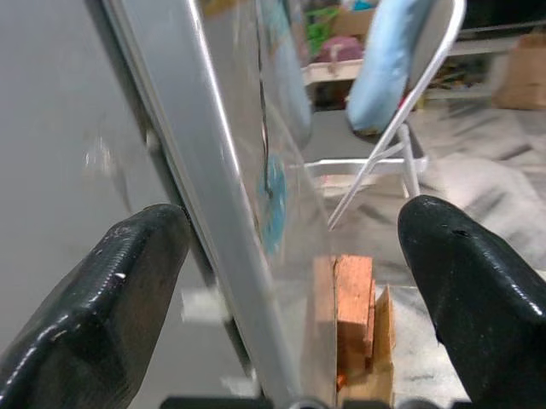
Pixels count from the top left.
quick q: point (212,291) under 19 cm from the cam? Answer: no
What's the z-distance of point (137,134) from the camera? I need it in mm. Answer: About 192 mm from the camera.
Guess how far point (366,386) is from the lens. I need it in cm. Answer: It's roughly 83.6 cm from the lens.
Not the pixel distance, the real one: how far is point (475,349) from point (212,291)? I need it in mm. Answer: Straight line: 225 mm.
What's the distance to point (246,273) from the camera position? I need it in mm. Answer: 252 mm from the camera.
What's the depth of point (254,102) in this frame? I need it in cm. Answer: Point (254,102) sits about 26.0 cm away.
